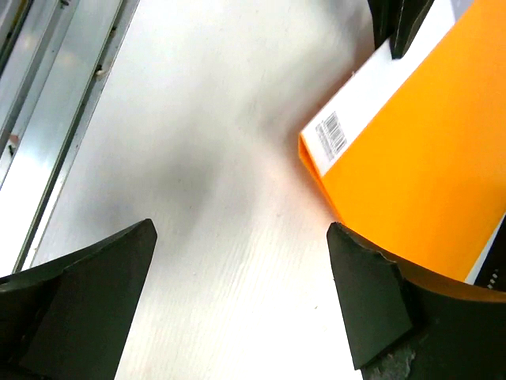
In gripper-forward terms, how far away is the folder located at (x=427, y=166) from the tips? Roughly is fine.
12 centimeters.
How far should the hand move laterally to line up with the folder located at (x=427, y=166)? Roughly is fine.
Right by 17 centimeters.
